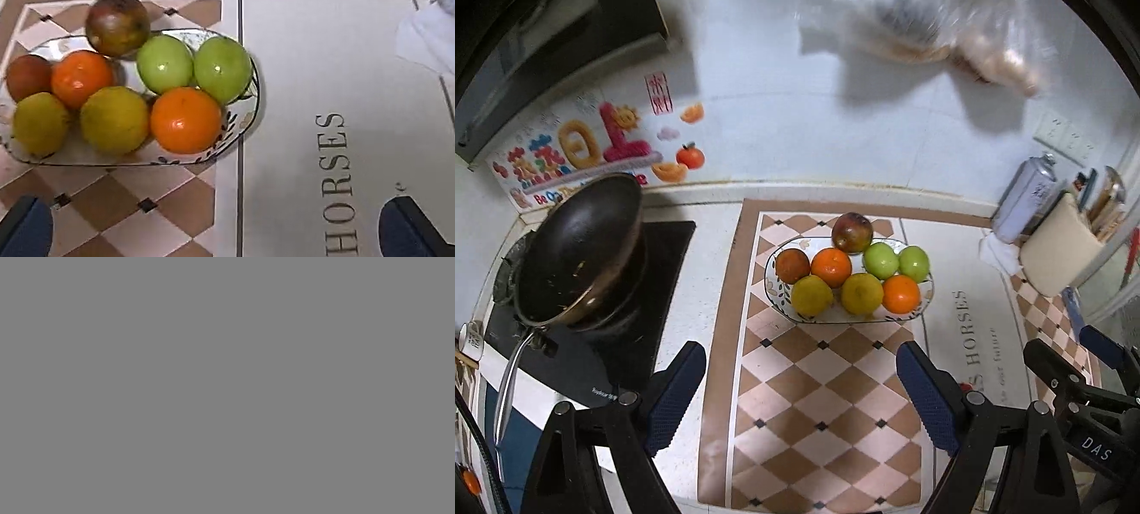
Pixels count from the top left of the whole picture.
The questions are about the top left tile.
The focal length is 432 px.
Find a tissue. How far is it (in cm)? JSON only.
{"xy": [442, 39], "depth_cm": 45.1}
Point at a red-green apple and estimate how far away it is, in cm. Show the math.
Position in the image: (117, 22)
Endpoints: (93, 48), (140, 2)
Span in pixels = √((140 − 93)² + (48 − 2)²) = 66 px
True span ≈ 6.4 cm
Distance from the camera = focal length × true span ÷ span in pixels = 432 × 6.4 ÷ 66 = 41.9 cm
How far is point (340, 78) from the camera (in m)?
0.443
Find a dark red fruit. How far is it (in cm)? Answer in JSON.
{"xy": [28, 75], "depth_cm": 40.0}
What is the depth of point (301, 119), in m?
0.418
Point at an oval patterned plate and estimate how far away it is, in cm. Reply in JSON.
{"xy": [249, 111], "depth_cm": 39.8}
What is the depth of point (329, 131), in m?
0.408
